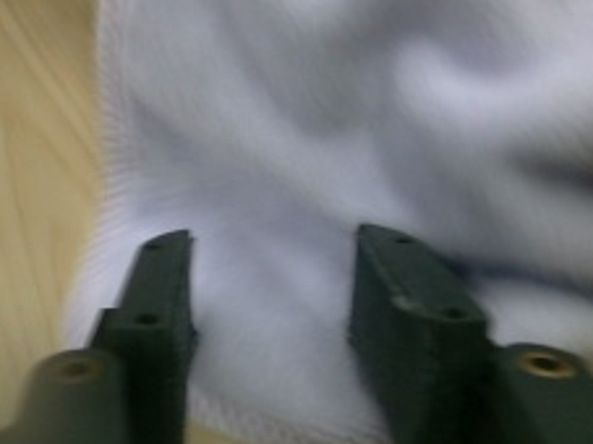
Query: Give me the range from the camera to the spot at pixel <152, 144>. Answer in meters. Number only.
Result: 0.128
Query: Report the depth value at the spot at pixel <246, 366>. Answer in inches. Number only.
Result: 3.8
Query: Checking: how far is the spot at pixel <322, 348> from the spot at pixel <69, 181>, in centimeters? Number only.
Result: 7.8
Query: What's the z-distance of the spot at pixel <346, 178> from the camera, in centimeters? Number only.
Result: 11.6
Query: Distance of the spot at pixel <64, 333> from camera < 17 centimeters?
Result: Yes.
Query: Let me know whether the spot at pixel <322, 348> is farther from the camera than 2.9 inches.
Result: Yes.
